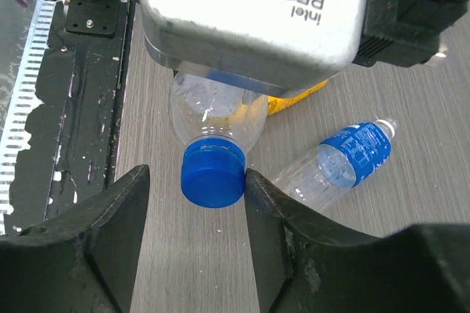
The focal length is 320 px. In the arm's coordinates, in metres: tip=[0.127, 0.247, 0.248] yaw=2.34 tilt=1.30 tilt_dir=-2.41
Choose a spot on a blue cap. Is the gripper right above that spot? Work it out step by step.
Blue cap: pixel (213, 160)
Spot straight below the gripper: (194, 174)
Gap right in the image ~ 0.007 m
Gap up in the image ~ 0.003 m
Image right, in the arm's axes = (cos(yaw), sin(yaw)) = (cos(2.34), sin(2.34)) = (-0.696, 0.718)
Image up, in the arm's axes = (-sin(yaw), cos(yaw)) = (-0.718, -0.696)
Move = gap right * image right + gap up * image up = 0.007 * (-0.696, 0.718) + 0.003 * (-0.718, -0.696) = (-0.007, 0.003) m
New position = tip + move = (0.127, 0.247) + (-0.007, 0.003) = (0.120, 0.250) m
Distance to move = sqrt((-0.007)**2 + 0.003**2) = 0.008 m
Lined up (within 0.02 m)? 0.008 < 0.02, so yes
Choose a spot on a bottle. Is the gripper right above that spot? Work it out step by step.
Bottle: pixel (341, 161)
Spot straight below the gripper: (194, 174)
Gap right in the image ~ 0.197 m
Gap up in the image ~ 0.079 m
Image right, in the arm's axes = (cos(yaw), sin(yaw)) = (cos(2.34), sin(2.34)) = (-0.696, 0.718)
Image up, in the arm's axes = (-sin(yaw), cos(yaw)) = (-0.718, -0.696)
Move = gap right * image right + gap up * image up = 0.197 * (-0.696, 0.718) + 0.079 * (-0.718, -0.696) = (-0.194, 0.086) m
New position = tip + move = (0.127, 0.247) + (-0.194, 0.086) = (-0.067, 0.333) m
Distance to move = sqrt((-0.194)**2 + 0.086**2) = 0.212 m
Lined up (within 0.02 m)? 0.212 >= 0.02, so no
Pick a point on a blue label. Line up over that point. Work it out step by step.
Blue label: pixel (361, 141)
Spot straight below the gripper: (194, 174)
Gap right in the image ~ 0.225 m
Gap up in the image ~ 0.105 m
Image right, in the arm's axes = (cos(yaw), sin(yaw)) = (cos(2.34), sin(2.34)) = (-0.696, 0.718)
Image up, in the arm's axes = (-sin(yaw), cos(yaw)) = (-0.718, -0.696)
Move = gap right * image right + gap up * image up = 0.225 * (-0.696, 0.718) + 0.105 * (-0.718, -0.696) = (-0.232, 0.088) m
New position = tip + move = (0.127, 0.247) + (-0.232, 0.088) = (-0.105, 0.335) m
Distance to move = sqrt((-0.232)**2 + 0.088**2) = 0.248 m
Lined up before the move (within 0.02 m)? 0.248 >= 0.02, so no
